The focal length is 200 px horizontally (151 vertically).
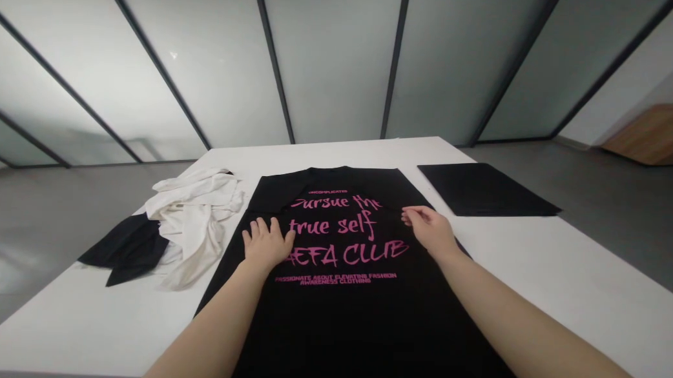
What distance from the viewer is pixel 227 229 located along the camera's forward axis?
1.798 feet

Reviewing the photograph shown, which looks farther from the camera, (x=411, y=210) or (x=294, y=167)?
(x=294, y=167)

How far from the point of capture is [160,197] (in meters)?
0.587

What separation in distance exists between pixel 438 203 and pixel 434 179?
15.2 centimetres

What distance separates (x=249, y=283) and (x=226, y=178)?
51.5 centimetres

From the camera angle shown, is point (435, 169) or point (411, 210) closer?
point (411, 210)

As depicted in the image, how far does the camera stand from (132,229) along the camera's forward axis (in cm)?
53.3

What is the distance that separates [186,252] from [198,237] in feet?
0.160

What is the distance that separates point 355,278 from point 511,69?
269.3 cm

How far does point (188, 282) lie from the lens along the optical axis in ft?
1.372

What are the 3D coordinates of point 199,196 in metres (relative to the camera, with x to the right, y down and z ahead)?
(-0.457, 0.032, 0.626)

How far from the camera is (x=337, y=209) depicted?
0.604 m

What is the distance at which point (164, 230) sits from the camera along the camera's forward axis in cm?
51.5

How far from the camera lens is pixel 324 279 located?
0.435 metres

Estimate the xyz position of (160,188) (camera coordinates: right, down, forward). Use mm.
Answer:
(-621, -5, 645)

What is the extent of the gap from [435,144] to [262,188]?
0.851 m

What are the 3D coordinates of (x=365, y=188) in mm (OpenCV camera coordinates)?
(93, -5, 696)

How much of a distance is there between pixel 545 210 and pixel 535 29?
216.3 centimetres

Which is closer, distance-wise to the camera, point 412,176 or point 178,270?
point 178,270

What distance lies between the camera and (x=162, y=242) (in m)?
0.496

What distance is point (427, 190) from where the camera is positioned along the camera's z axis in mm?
685
